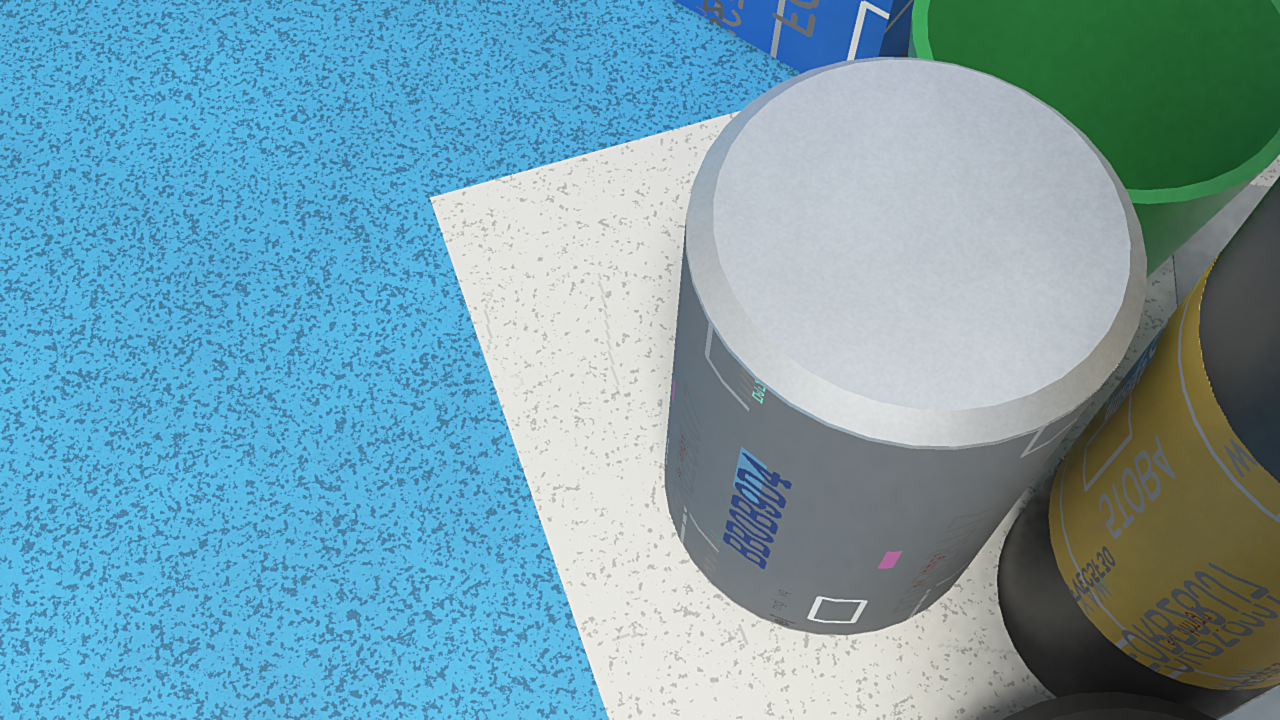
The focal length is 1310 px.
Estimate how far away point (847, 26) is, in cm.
33.5
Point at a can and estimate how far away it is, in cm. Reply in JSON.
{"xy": [885, 333], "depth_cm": 19.8}
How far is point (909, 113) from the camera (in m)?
0.218
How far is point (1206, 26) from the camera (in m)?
0.278
